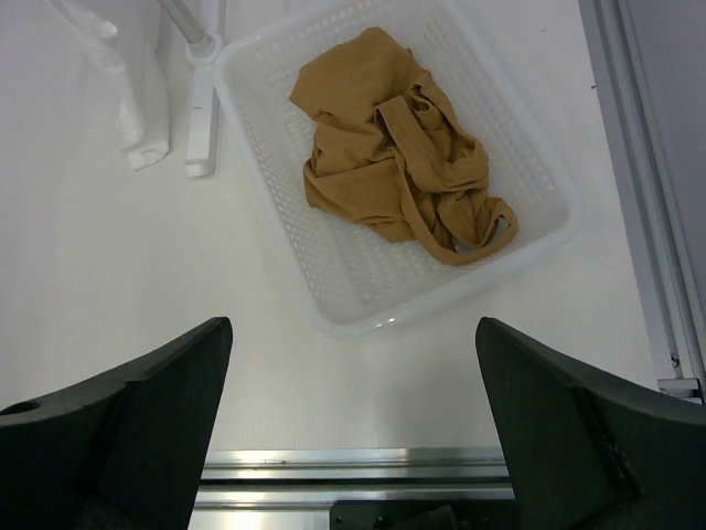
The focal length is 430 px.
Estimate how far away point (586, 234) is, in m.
0.468
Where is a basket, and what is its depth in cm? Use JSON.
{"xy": [361, 282], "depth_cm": 48.7}
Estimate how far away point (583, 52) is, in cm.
52.2
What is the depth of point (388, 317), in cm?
37.5
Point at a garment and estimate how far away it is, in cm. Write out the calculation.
Pixel: (395, 168)
Edges: (313, 60), (461, 264)
Span in the image = sqrt((461 - 313)^2 + (264 - 60)^2) = 252 px
Actual span ≈ 28.2 cm
Distance from the camera = focal length * actual span / span in the image = 430 * 28.2 / 252 = 48.1 cm
